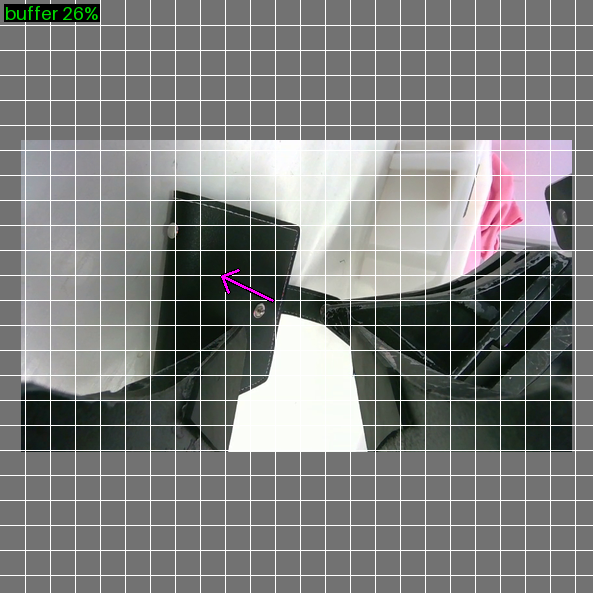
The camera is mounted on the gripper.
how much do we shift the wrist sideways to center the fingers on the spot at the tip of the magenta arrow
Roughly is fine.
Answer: left by 35 mm
